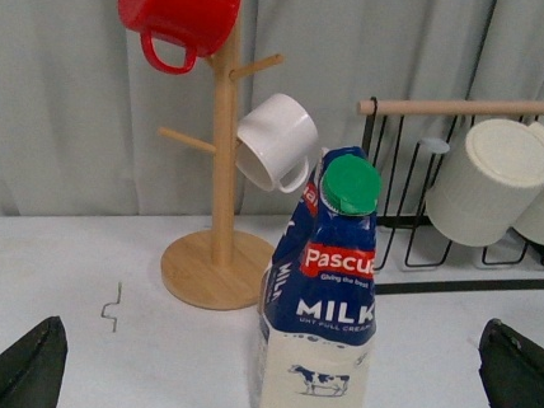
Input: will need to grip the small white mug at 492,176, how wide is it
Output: About 3.0 in
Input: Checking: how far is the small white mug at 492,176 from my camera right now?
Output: About 16.0 in
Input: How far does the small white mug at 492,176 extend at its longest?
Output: About 4.8 in
